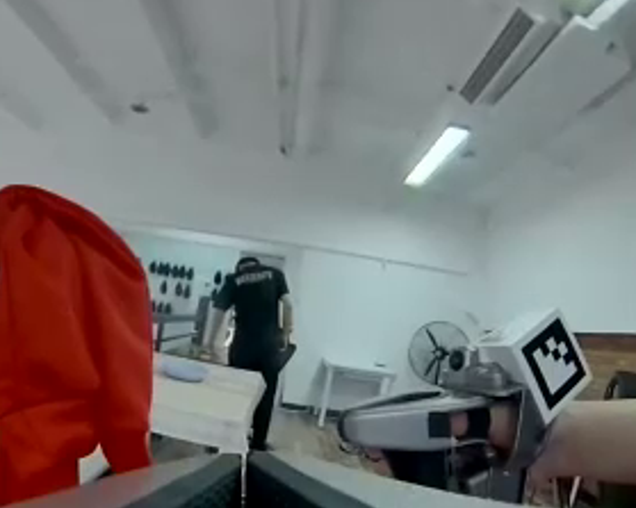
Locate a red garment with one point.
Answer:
(55, 336)
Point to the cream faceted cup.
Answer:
Cream faceted cup not visible
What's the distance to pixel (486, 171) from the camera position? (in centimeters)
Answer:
383 centimetres
